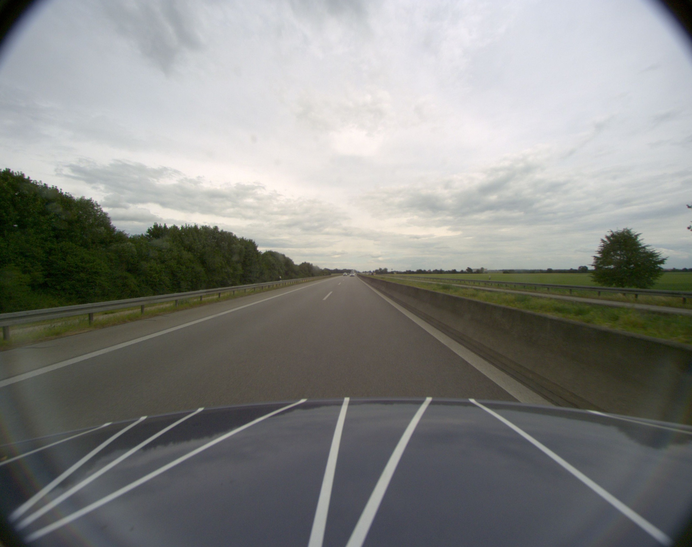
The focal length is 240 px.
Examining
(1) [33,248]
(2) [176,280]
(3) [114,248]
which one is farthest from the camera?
(2) [176,280]

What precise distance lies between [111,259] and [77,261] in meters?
8.51

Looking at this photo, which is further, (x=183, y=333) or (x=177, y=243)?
(x=177, y=243)

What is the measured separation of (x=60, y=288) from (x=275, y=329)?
112ft

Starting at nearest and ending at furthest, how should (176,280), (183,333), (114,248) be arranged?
(183,333) < (114,248) < (176,280)

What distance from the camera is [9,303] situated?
20047 mm

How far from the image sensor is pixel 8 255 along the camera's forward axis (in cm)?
2307

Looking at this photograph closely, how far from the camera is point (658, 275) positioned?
75.3 ft

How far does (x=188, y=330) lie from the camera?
25.0 ft

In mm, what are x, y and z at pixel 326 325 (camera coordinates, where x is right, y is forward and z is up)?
(-681, 7774, -1561)

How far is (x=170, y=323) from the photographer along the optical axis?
8.69m

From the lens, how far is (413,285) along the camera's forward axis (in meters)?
13.7

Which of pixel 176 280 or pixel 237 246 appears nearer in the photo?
pixel 176 280

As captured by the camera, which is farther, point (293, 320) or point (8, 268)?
point (8, 268)

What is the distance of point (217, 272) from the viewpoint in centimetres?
5407

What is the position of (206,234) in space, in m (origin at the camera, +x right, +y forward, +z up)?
(-32.13, 55.57, 9.43)

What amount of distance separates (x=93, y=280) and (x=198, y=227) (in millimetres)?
28393

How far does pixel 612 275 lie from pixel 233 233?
67760 mm

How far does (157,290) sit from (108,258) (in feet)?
24.8

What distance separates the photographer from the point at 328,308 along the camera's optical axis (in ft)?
37.0

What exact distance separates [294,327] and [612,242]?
3319 centimetres

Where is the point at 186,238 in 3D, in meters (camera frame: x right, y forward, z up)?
(-34.18, 51.53, 8.01)

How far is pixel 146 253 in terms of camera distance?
132 ft
